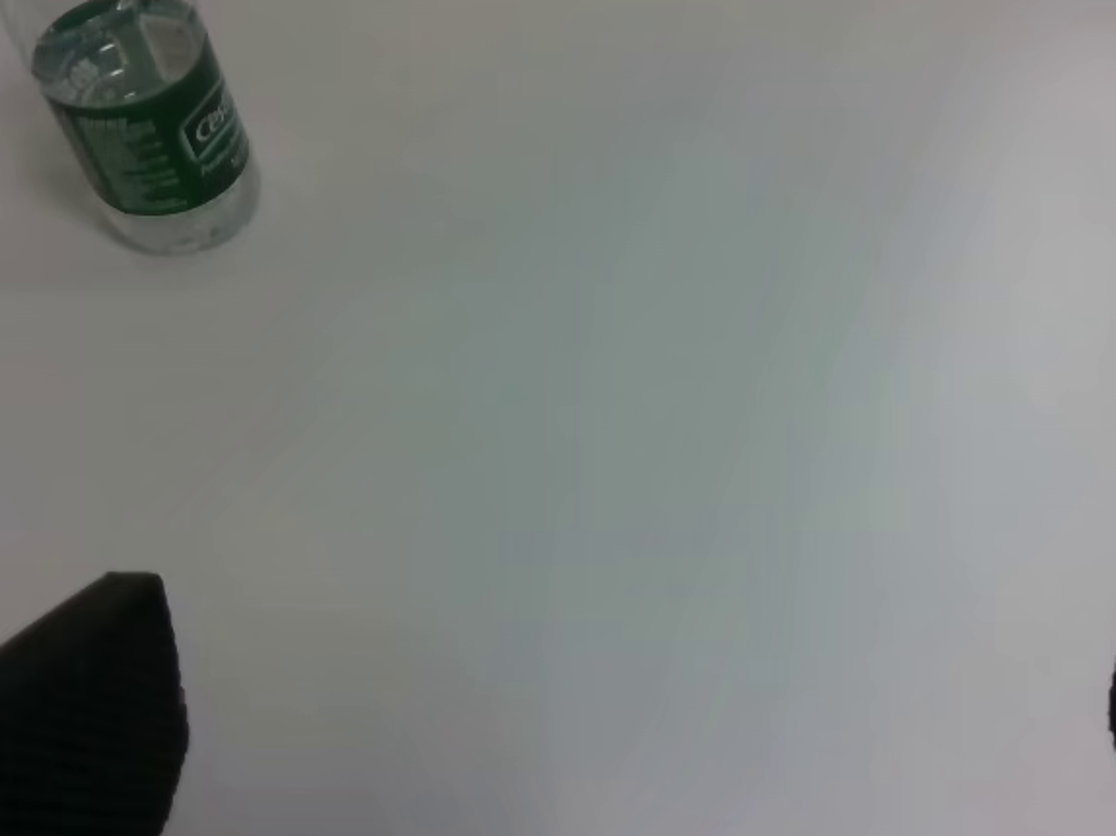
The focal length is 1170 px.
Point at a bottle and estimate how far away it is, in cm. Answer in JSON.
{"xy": [148, 123], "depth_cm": 39.4}
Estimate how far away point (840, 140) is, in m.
0.485
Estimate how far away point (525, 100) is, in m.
0.496
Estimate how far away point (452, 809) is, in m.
0.326
